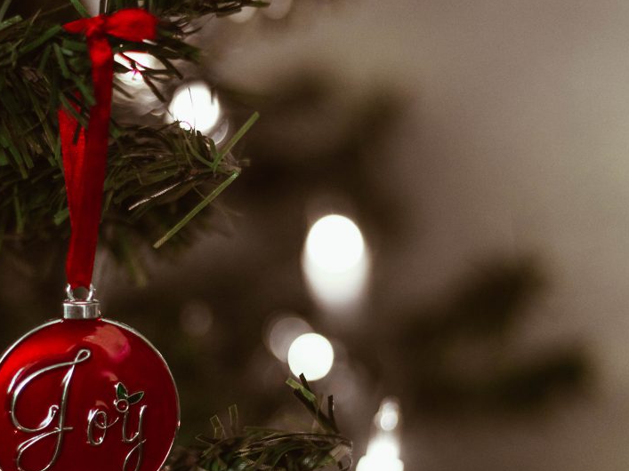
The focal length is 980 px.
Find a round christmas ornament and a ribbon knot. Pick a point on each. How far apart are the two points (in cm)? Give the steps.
Round christmas ornament: pixel (85, 359), depth ≈ 26.6 cm
Ribbon knot: pixel (94, 134), depth ≈ 25.2 cm
Difference in the image plane ≈ 5.9 cm
Depth difference = 26.6 - 25.2 = 1.4 cm
Distance = √(difference in the image plane² + depth difference²) = √(5.9² + 1.4²) = 6.1 cm
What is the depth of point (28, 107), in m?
0.256
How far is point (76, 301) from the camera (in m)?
0.281
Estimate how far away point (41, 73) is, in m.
0.248
